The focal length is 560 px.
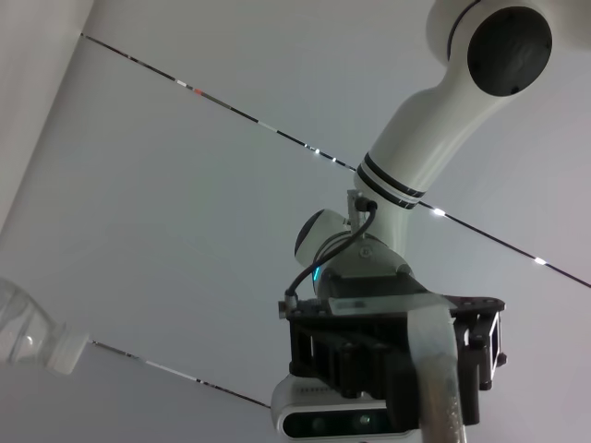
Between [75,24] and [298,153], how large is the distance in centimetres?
33.1

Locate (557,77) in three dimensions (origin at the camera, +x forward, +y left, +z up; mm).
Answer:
(821, -371, 212)

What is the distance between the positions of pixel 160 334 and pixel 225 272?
14.0 centimetres

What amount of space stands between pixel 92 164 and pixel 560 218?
0.705 m

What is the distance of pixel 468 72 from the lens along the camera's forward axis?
398 millimetres

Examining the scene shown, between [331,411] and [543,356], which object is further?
[543,356]

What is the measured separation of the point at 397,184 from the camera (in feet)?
1.466

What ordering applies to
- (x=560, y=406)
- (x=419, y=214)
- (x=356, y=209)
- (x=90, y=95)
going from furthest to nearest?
(x=560, y=406) → (x=419, y=214) → (x=90, y=95) → (x=356, y=209)

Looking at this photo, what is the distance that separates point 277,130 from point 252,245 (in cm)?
17.7

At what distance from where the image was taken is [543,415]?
975mm

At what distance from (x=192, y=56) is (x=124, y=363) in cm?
45.7

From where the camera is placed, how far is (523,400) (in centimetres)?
96.2

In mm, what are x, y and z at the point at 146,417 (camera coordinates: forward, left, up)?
(750, 206, -259)

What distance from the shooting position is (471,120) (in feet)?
1.374

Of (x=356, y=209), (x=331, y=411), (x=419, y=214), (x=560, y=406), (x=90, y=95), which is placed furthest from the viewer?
(x=560, y=406)

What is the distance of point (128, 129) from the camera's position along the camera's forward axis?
2.569 ft

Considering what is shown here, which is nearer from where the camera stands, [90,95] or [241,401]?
[90,95]

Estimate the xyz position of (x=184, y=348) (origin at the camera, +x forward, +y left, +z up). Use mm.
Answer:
(872, 182, -195)

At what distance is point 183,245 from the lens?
0.831 m

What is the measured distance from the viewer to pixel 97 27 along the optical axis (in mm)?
747

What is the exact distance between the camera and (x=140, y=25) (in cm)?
75.1

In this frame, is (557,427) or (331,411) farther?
(557,427)

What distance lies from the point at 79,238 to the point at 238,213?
0.754ft
